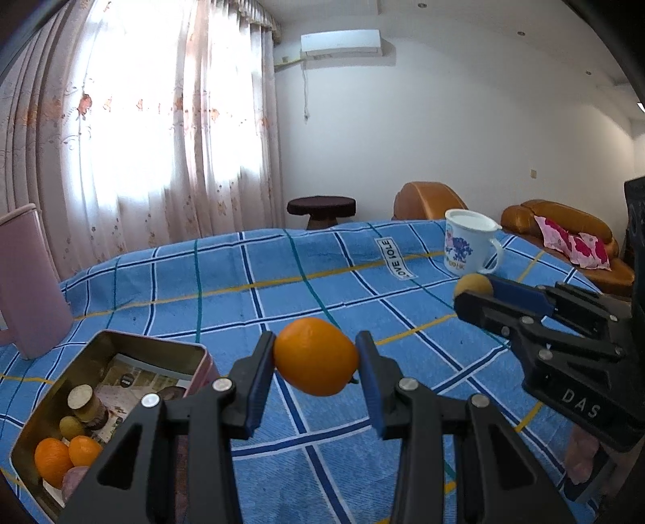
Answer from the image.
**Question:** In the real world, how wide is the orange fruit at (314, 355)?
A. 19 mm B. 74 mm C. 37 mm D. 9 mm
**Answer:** C

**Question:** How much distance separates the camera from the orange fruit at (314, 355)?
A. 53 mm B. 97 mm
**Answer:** B

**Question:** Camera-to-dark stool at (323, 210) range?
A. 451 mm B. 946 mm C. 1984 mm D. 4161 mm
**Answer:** C

